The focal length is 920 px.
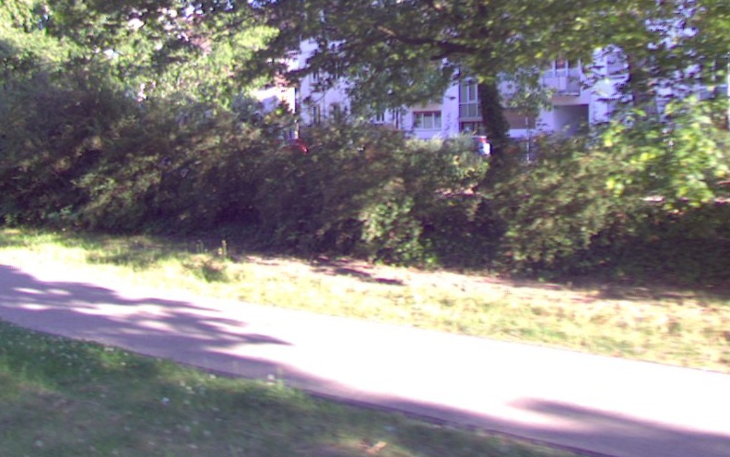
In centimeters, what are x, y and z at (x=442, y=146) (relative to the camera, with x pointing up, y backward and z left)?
(91, -1043, -87)

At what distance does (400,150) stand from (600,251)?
2321 millimetres

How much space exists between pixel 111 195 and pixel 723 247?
7663 mm

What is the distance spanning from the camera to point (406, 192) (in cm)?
975

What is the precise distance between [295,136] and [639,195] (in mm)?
4144

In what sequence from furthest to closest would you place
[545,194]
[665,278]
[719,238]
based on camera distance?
[545,194], [719,238], [665,278]

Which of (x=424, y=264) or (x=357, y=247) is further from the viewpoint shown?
(x=357, y=247)

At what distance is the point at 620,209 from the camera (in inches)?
339

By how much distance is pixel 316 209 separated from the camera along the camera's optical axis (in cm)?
1037

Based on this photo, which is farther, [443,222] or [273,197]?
[273,197]

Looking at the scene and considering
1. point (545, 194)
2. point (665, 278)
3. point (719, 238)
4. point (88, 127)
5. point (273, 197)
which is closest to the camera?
point (665, 278)

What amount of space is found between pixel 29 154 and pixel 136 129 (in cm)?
206

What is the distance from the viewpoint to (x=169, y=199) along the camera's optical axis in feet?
40.5

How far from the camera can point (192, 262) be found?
9182mm

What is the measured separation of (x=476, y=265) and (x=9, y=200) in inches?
323

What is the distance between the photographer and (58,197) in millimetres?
13544

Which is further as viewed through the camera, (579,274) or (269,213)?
(269,213)

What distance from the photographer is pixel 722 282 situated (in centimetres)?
731

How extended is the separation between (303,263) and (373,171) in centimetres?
120

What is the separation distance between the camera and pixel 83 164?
13.0 metres

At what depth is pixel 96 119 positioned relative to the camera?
1239 centimetres

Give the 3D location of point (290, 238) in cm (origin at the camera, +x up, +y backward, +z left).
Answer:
(-11, -1047, 86)

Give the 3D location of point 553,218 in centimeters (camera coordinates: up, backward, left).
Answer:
(11, -875, -174)
